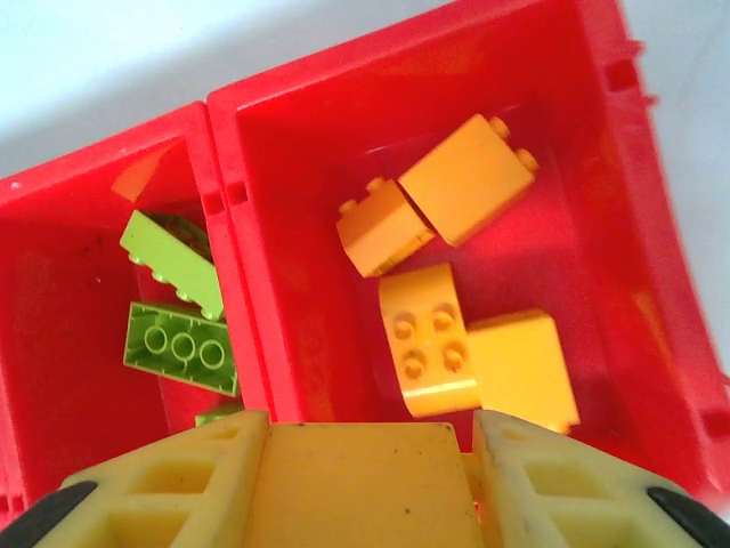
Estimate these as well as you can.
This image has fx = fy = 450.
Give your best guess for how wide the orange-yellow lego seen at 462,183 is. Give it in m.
0.038 meters.
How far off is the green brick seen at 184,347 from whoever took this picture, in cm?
21.5 centimeters.
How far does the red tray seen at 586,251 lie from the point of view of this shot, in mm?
172 millimeters.
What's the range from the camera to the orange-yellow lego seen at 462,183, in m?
0.165 meters.
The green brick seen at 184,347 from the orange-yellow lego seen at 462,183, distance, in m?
0.150 meters.
